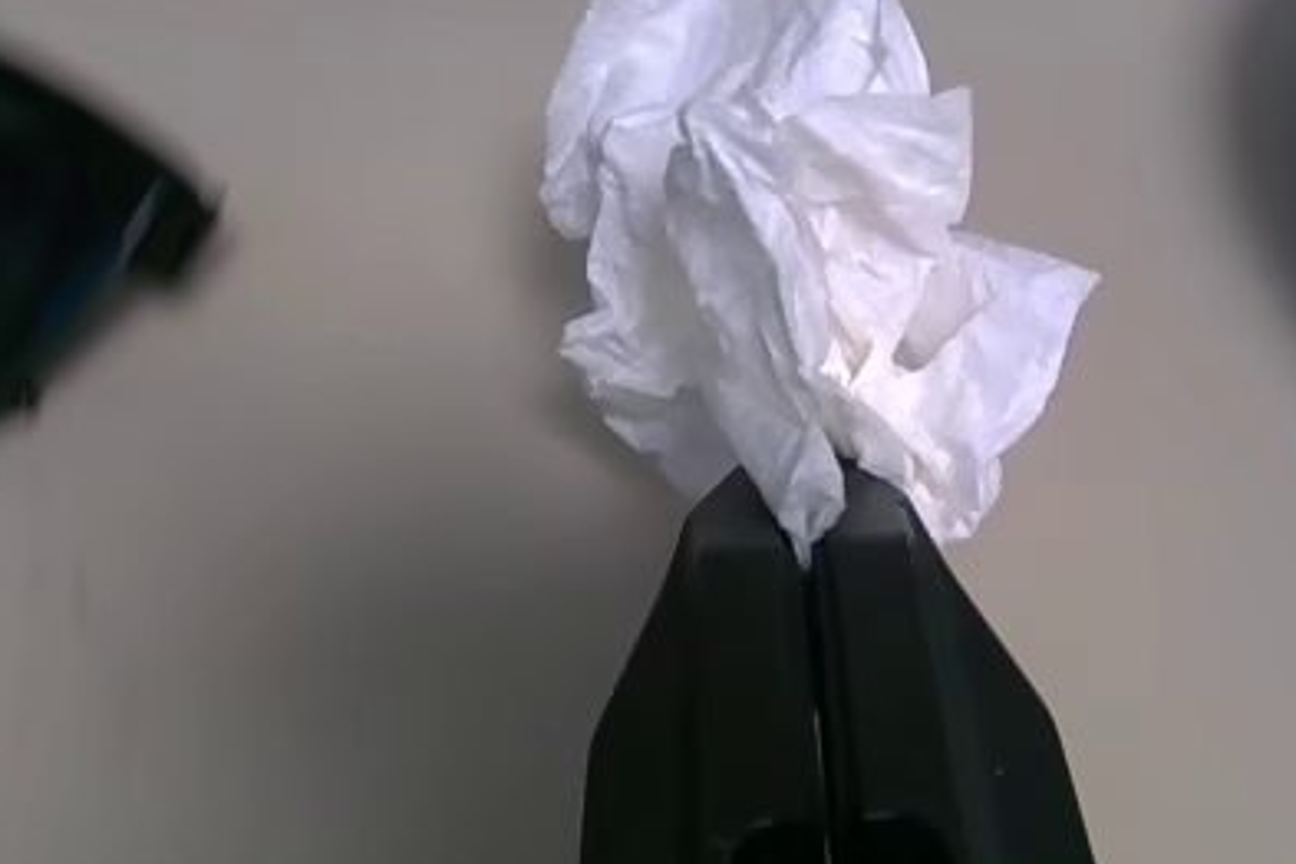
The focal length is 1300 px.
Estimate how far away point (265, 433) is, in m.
0.155
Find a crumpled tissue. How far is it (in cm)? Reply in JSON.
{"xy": [793, 235], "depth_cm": 11.4}
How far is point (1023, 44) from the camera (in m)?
0.204
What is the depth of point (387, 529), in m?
0.147
